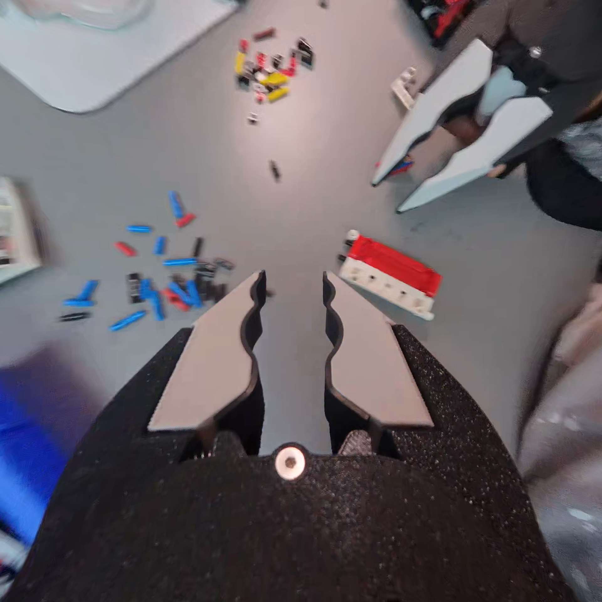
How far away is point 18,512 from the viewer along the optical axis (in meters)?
0.12

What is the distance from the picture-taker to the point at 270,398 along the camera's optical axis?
0.663ft

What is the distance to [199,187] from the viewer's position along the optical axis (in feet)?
0.73

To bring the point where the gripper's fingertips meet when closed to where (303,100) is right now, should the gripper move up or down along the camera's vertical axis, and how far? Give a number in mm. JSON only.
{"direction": "up", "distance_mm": 189}

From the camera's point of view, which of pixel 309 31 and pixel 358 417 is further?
pixel 309 31

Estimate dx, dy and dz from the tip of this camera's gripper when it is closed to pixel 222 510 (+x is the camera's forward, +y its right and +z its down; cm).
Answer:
(-10.7, -1.4, 5.2)

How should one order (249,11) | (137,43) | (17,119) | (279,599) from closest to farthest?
1. (279,599)
2. (17,119)
3. (137,43)
4. (249,11)

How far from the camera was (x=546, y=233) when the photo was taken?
27.3 centimetres

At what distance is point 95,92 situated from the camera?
0.725 feet

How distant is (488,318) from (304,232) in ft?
0.65

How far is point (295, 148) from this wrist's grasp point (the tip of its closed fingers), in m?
0.16

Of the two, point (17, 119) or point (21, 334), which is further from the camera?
point (17, 119)

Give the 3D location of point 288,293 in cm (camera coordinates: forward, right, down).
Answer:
(22.0, -1.1, -0.7)

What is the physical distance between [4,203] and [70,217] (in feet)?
0.13

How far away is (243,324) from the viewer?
0.10 meters

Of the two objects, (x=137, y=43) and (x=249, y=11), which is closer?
(x=137, y=43)

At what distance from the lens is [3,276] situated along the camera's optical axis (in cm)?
17.5

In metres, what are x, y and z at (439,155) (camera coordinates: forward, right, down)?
(0.269, 0.148, -0.155)

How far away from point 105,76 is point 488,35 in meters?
0.30

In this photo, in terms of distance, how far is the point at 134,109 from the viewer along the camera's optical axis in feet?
0.75

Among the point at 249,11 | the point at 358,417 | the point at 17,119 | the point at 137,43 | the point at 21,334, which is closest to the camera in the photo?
the point at 358,417

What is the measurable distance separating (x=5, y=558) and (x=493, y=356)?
381 mm

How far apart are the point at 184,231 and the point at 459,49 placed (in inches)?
9.33

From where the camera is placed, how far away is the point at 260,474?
5.0 centimetres

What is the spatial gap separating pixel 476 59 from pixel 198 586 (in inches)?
10.76

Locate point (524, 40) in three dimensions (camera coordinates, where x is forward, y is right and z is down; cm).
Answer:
(15.5, 13.7, -16.0)

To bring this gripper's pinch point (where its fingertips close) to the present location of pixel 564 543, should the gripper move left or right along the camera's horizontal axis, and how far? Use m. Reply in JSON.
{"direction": "right", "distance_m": 0.192}
